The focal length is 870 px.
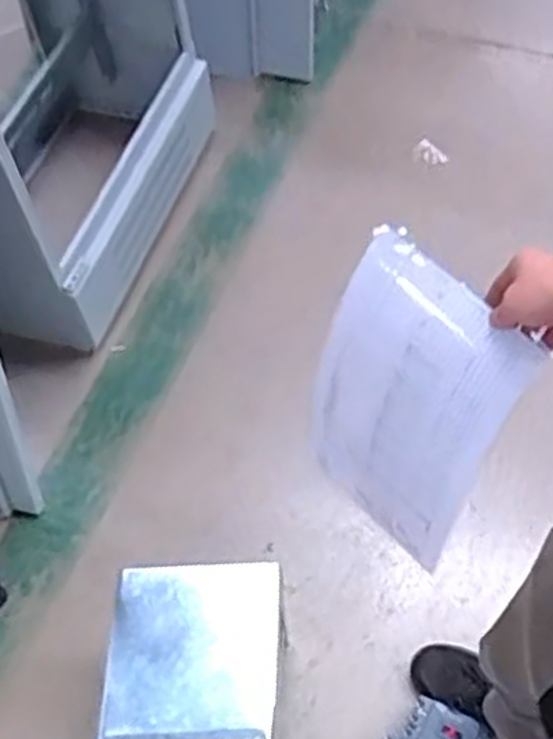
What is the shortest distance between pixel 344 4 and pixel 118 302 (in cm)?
109.6

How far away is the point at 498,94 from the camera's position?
2.179 meters

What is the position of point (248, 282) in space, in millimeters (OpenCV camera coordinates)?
(-53, -173, 1824)

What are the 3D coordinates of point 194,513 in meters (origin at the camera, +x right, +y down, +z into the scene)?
(-0.141, 0.255, 1.545)

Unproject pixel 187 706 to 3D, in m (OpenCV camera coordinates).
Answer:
(-0.117, 0.445, 1.138)

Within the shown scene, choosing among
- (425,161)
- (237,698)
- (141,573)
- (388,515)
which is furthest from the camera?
(425,161)

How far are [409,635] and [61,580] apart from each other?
0.580m

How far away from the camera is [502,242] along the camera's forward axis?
217.0 cm

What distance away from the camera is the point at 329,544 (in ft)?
4.983

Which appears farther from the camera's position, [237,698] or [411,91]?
[411,91]

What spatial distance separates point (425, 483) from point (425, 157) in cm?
135.7

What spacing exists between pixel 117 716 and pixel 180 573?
21.0 cm

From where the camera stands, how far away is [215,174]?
1991 mm

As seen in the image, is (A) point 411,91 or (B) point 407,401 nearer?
(B) point 407,401

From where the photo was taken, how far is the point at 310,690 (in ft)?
4.503

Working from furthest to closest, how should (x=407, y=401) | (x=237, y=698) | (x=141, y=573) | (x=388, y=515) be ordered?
(x=141, y=573) → (x=237, y=698) → (x=388, y=515) → (x=407, y=401)

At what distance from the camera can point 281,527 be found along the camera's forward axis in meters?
1.542

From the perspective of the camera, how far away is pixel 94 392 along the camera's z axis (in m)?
1.721

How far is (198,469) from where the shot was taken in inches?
62.37

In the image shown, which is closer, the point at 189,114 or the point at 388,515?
the point at 388,515

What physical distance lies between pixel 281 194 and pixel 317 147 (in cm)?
15.3

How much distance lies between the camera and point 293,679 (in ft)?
4.541

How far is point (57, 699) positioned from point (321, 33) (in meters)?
1.662
